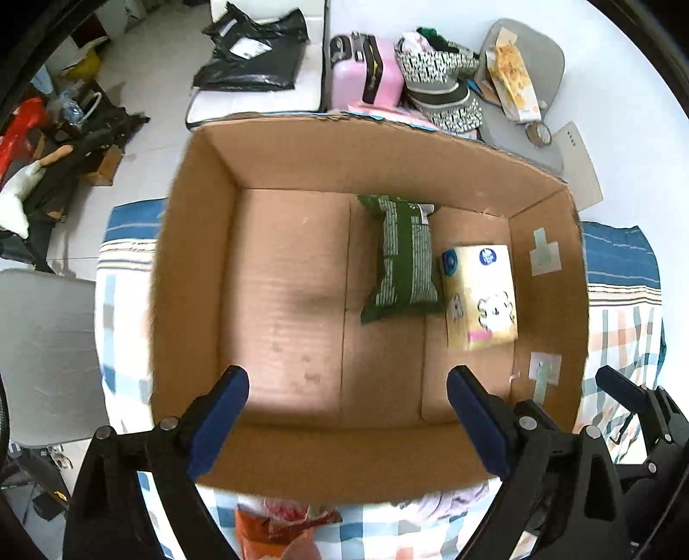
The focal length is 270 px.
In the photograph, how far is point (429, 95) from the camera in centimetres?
60.3

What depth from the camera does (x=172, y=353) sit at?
150 mm

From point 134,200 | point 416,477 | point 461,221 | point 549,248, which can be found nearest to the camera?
point 416,477

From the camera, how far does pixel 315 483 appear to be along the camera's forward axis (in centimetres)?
14.0

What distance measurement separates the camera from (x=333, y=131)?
0.565 ft

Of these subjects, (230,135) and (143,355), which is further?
(143,355)

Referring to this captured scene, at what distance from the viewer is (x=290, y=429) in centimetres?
22.5

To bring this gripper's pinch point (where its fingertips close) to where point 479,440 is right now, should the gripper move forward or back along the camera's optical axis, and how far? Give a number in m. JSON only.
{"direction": "back", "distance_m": 0.059}

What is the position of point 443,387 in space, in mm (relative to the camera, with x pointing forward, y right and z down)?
(247, 105, 103)

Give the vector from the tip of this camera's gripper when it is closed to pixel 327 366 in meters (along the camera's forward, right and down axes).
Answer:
(0.113, -0.012, 0.040)

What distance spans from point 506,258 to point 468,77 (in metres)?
0.864

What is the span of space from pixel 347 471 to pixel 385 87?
0.887 metres

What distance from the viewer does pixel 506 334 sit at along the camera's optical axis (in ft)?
0.682

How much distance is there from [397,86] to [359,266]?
28.33 inches

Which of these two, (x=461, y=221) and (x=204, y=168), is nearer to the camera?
(x=204, y=168)

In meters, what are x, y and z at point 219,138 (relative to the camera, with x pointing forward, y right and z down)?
(0.172, -0.096, -0.118)

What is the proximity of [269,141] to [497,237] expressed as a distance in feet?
0.849

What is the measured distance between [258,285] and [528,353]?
0.951 feet

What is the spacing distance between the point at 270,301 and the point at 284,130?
15.2 centimetres

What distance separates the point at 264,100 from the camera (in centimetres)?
60.2

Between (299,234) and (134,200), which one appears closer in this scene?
(299,234)

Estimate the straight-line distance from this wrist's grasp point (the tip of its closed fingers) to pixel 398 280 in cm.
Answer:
11.0

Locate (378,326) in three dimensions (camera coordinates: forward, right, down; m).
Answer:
(0.251, 0.036, 0.038)

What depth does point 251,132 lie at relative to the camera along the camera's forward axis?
170 millimetres

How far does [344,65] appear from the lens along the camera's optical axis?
0.578m

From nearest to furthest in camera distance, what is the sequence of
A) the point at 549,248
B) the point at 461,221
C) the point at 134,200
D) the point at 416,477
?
the point at 416,477 → the point at 549,248 → the point at 461,221 → the point at 134,200

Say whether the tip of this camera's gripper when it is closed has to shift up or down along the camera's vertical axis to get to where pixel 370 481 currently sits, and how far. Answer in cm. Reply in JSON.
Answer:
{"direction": "down", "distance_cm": 9.6}
